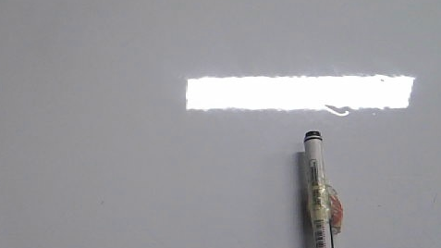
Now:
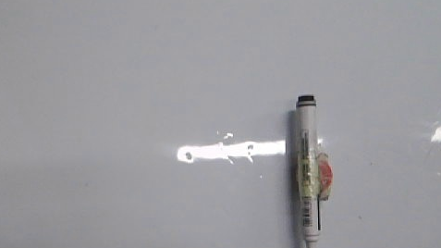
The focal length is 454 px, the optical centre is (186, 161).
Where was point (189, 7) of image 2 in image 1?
[208, 69]
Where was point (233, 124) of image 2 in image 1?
[245, 160]
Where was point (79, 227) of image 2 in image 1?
[89, 241]
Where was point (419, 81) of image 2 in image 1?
[414, 139]
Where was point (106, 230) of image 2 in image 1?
[116, 247]
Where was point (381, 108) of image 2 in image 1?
[382, 158]
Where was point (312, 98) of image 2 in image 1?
[318, 134]
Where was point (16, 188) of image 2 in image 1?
[34, 199]
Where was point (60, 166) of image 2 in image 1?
[80, 183]
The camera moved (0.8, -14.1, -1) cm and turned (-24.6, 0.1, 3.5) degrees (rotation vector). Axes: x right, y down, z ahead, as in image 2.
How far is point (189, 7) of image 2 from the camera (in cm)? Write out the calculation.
Match in image 1: (208, 69)
Lens distortion: small
Corrected for the turn = (208, 69) rotated by (24.6, -0.1, -3.5) degrees = (198, -171)
Disparity in y = -171 − 7 = -178 px
Pixels from centre = -171 − 161 = -332 px
Depth = (focal length × move down − pixels from centre × move ahead) / disparity = (454 × (-14.1) − (-332) × (-1)) / (-178) = (-6401.4 − 332) / (-178) = -6733.4 / (-178) = 37.8 cm
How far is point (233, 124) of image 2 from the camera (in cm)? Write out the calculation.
Match in image 1: (245, 160)
Lens distortion: small
Corrected for the turn = (245, 160) rotated by (24.6, -0.1, -3.5) degrees = (244, -52)
Disparity in y = -52 − 124 = -176 px
Pixels from centre = -52 − 161 = -213 px
Depth = (focal length × move down − pixels from centre × move ahead) / disparity = (454 × (-14.1) − (-213) × (-1)) / (-176) = (-6401.4 − 213) / (-176) = -6614.4 / (-176) = 37.6 cm
